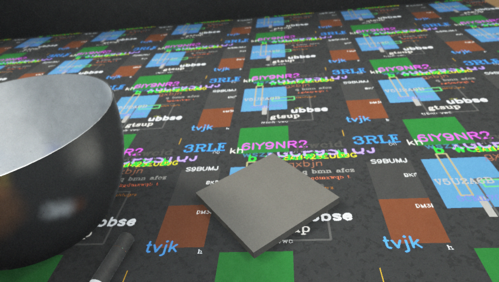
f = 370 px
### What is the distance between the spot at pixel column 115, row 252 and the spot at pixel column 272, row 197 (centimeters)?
11.5

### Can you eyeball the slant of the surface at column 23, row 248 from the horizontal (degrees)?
70

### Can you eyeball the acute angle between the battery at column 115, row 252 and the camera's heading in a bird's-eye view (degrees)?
16

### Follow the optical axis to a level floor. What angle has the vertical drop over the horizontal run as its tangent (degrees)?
33

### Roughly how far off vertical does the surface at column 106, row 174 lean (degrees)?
13

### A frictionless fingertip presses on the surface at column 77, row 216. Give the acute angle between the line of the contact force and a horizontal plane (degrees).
20

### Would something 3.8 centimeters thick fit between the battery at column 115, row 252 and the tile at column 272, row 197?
Yes.

